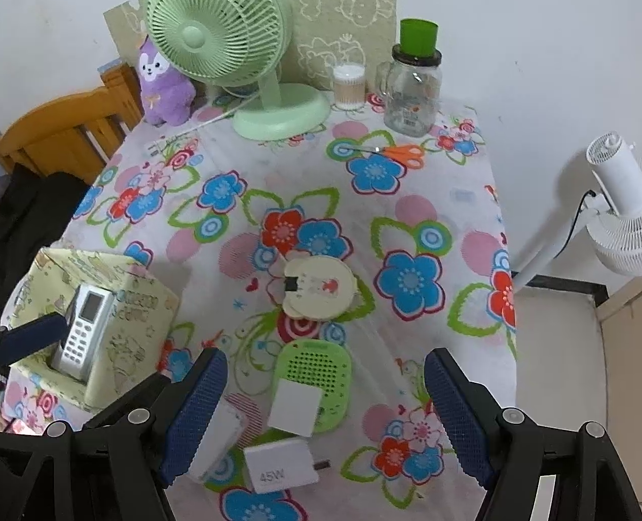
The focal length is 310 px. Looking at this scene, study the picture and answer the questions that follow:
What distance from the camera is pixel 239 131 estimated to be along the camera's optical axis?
19.28 inches

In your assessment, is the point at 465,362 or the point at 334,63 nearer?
the point at 465,362

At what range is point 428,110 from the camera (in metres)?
0.408

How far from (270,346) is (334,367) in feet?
0.225

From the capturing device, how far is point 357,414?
0.864 ft

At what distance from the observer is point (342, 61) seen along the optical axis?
493mm

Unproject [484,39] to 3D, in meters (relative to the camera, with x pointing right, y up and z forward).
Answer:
(0.281, 0.389, 0.387)

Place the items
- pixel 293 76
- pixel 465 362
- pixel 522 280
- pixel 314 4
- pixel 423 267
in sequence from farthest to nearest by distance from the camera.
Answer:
pixel 522 280, pixel 293 76, pixel 314 4, pixel 423 267, pixel 465 362

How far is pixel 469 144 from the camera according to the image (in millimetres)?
441

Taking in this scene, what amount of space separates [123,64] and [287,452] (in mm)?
761

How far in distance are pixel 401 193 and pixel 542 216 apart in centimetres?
60.4

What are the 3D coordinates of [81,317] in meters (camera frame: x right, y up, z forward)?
(-0.303, -0.069, 0.305)

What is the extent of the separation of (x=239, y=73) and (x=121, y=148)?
36.0 centimetres

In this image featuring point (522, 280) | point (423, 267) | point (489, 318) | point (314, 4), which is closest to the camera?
point (489, 318)

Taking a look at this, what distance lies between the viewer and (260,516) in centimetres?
21.4

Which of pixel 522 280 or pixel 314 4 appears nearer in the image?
pixel 314 4

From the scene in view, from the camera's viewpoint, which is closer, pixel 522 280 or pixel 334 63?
pixel 334 63

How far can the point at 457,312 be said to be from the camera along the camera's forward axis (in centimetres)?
30.6

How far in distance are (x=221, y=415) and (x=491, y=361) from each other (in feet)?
0.879

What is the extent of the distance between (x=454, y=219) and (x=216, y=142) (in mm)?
399

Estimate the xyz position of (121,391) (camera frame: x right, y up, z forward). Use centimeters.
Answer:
(-18.9, -12.2, 23.1)

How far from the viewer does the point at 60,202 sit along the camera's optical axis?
74.1cm

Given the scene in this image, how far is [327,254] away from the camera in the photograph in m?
0.355
